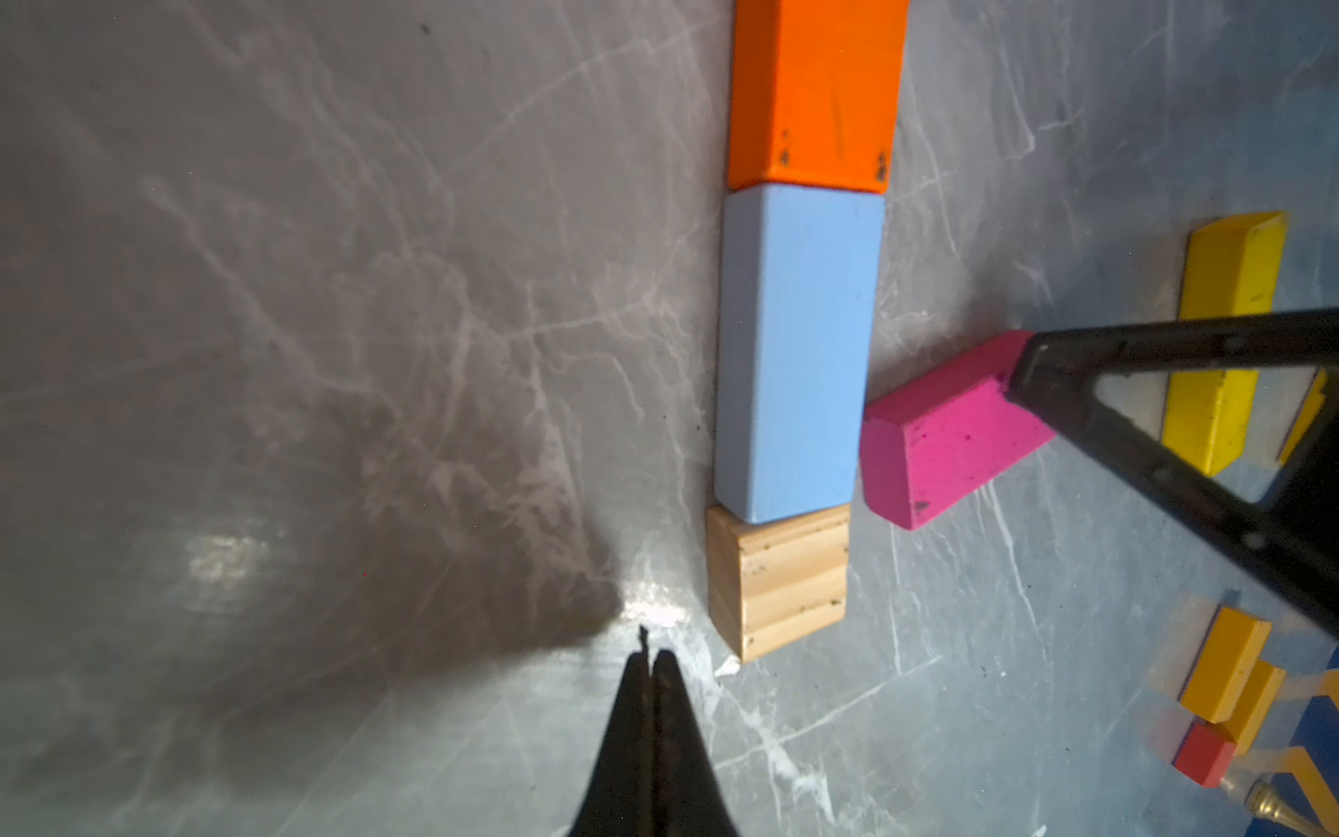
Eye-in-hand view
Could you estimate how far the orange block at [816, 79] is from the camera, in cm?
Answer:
8.0cm
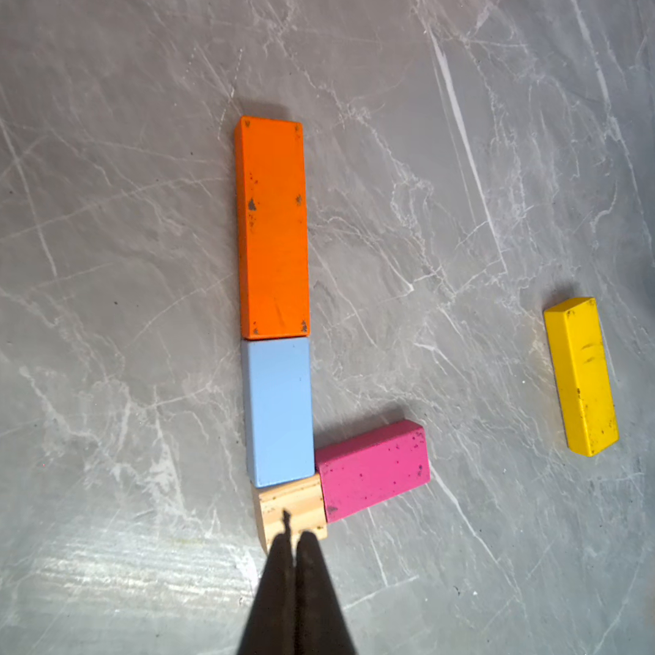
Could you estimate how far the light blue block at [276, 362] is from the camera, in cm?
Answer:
18.0cm
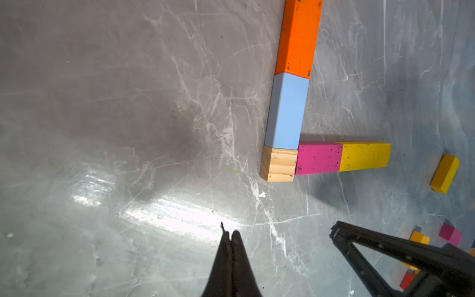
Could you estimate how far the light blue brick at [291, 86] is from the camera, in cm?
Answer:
14.2cm
